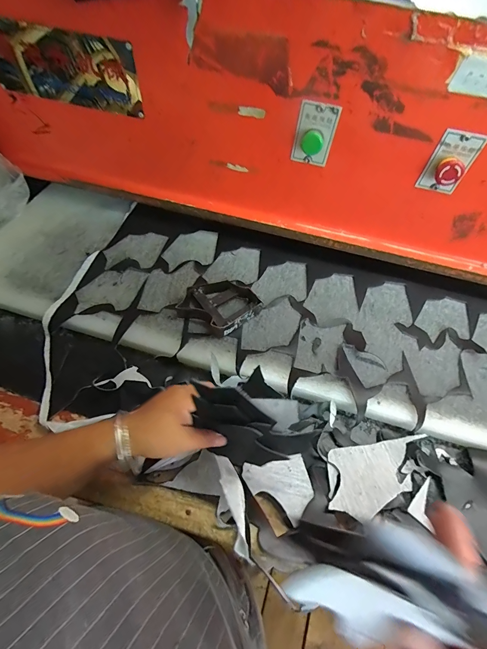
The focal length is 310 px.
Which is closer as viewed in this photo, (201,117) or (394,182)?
(394,182)

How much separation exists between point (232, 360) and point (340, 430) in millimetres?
216

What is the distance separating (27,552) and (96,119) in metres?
0.578

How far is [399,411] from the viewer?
0.509 metres

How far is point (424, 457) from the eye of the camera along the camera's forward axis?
1.576ft

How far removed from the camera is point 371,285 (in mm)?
651

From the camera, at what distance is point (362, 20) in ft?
1.237

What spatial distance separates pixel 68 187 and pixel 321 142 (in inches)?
20.30

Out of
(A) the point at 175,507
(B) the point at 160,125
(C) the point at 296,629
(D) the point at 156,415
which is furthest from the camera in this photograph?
(C) the point at 296,629

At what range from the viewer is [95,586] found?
190mm

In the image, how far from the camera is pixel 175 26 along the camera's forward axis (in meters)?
0.502

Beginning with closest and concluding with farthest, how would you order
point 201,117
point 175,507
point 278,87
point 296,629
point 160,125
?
point 175,507 < point 278,87 < point 160,125 < point 201,117 < point 296,629

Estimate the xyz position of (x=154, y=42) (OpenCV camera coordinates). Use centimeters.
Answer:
(-14.6, -46.4, 50.7)

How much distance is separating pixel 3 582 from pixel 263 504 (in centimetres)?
33.8

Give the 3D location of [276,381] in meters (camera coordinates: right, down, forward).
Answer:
(0.056, 0.095, 0.519)

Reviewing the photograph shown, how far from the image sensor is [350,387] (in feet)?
1.707

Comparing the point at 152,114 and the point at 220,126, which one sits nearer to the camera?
the point at 152,114

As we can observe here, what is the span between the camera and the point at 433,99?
419 millimetres

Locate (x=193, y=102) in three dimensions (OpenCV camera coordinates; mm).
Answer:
(-101, -448, 624)

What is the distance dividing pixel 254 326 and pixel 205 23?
1.443ft

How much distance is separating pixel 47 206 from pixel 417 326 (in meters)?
0.776

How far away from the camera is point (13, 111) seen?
1.811 ft

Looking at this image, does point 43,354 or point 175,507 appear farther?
point 43,354
